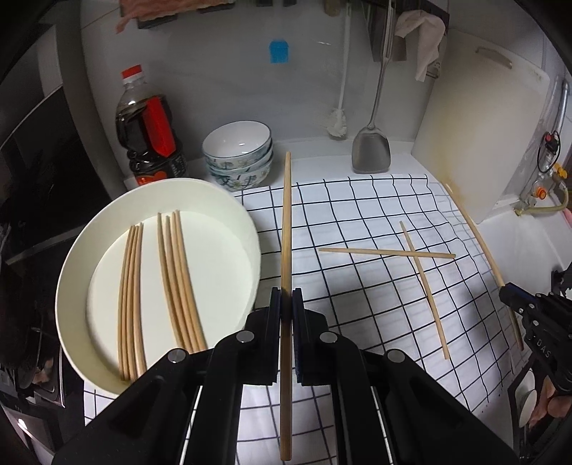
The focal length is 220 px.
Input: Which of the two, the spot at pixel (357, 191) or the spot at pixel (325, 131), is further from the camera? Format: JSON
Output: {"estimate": "spot at pixel (325, 131)"}
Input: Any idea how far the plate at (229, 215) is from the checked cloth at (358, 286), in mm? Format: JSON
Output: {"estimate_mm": 191}
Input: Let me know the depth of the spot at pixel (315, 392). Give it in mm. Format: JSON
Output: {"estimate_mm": 191}
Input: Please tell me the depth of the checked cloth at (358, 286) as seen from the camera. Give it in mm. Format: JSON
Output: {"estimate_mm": 272}
